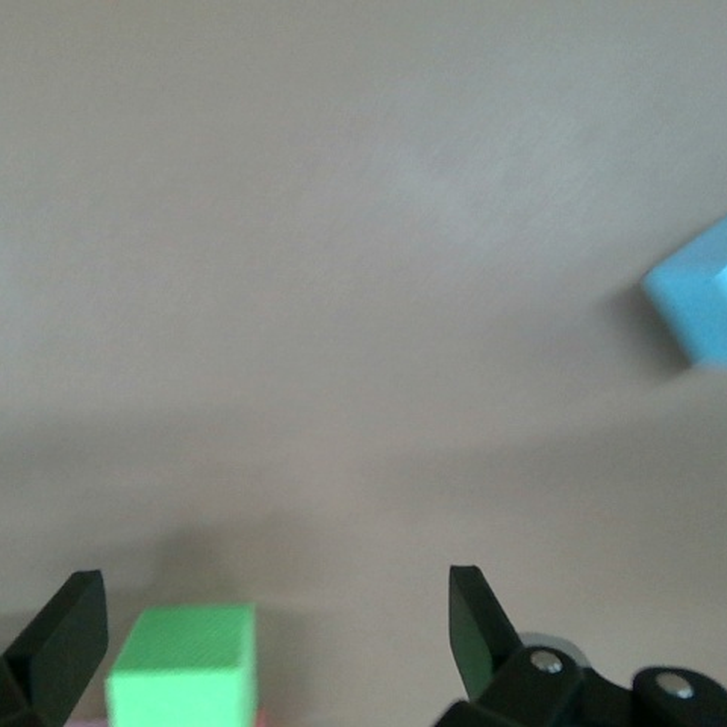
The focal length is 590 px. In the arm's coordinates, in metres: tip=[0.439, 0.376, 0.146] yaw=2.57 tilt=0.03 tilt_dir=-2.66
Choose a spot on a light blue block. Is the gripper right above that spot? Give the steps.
Light blue block: at (726, 291)
Spot straight below the gripper: (290, 453)
Gap right in the image ~ 0.202 m
Gap up in the image ~ 0.082 m
Image right, in the arm's axes = (cos(yaw), sin(yaw)) = (cos(2.57), sin(2.57)) = (-0.841, 0.541)
Image up, in the arm's axes = (-sin(yaw), cos(yaw)) = (-0.541, -0.841)
Move = gap right * image right + gap up * image up = 0.202 * (-0.841, 0.541) + 0.082 * (-0.541, -0.841) = (-0.214, 0.040) m
Goal = tip + move = (0.439, 0.376) + (-0.214, 0.040) = (0.225, 0.416) m
Distance to move = sqrt((-0.214)**2 + 0.040**2) = 0.218 m
Lined up (within 0.02 m)? 0.218 >= 0.02, so no
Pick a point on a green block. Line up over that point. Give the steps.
Green block: at (184, 673)
Spot straight below the gripper: (290, 453)
Gap right in the image ~ -0.047 m
Gap up in the image ~ -0.081 m
Image right, in the arm's axes = (cos(yaw), sin(yaw)) = (cos(2.57), sin(2.57)) = (-0.841, 0.541)
Image up, in the arm's axes = (-sin(yaw), cos(yaw)) = (-0.541, -0.841)
Move = gap right * image right + gap up * image up = -0.047 * (-0.841, 0.541) + (-0.081) * (-0.541, -0.841) = (0.083, 0.043) m
Goal = tip + move = (0.439, 0.376) + (0.083, 0.043) = (0.522, 0.419) m
Distance to move = sqrt(0.083**2 + 0.043**2) = 0.093 m
Lined up already (within 0.02 m)? 0.093 >= 0.02, so no
